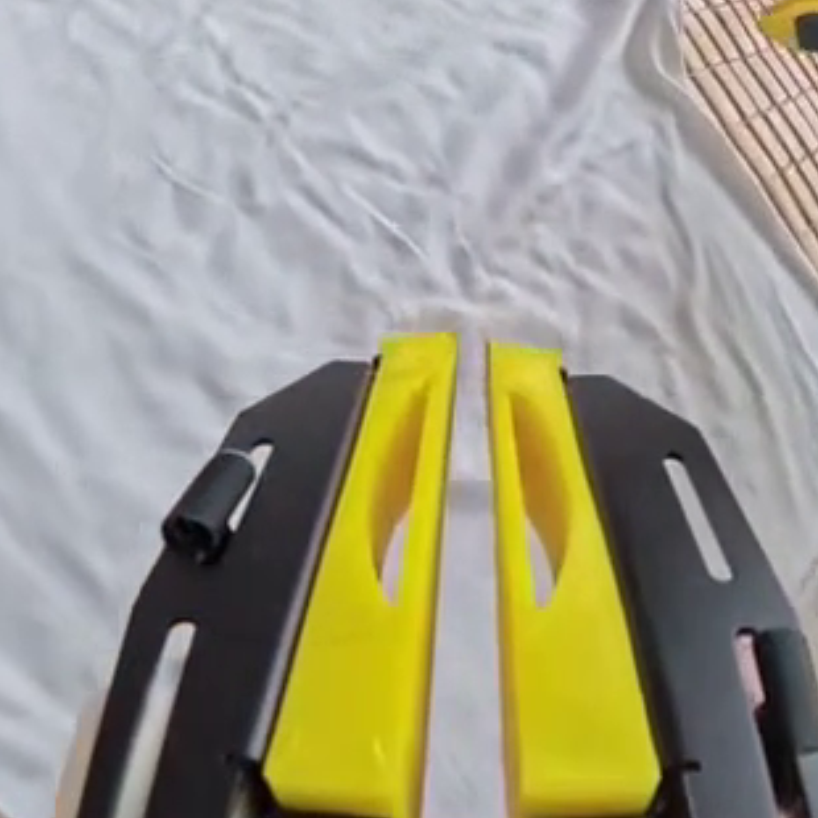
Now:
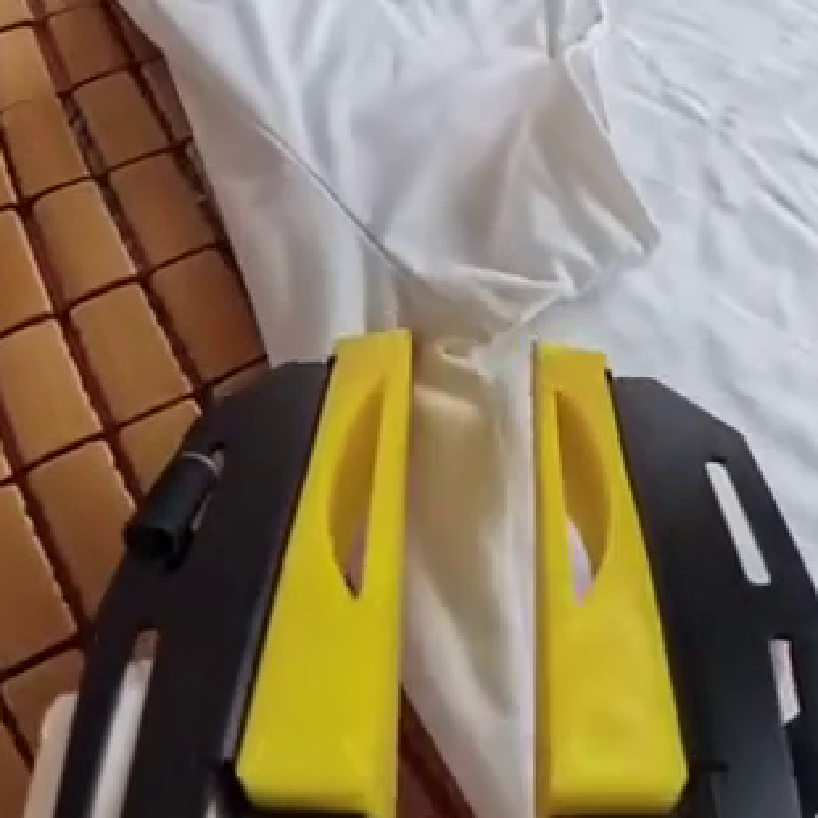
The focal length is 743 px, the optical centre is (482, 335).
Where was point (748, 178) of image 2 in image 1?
[284, 179]
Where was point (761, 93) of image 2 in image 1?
[331, 86]
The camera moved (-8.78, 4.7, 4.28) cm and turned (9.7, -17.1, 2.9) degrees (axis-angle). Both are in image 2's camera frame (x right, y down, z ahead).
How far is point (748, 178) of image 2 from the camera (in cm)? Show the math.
Match in image 1: (284, 179)
Lens distortion: too large to triangulate
Depth ≈ 25.9 cm
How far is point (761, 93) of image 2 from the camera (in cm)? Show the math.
Match in image 1: (331, 86)
Lens distortion: too large to triangulate
Depth ≈ 28.5 cm
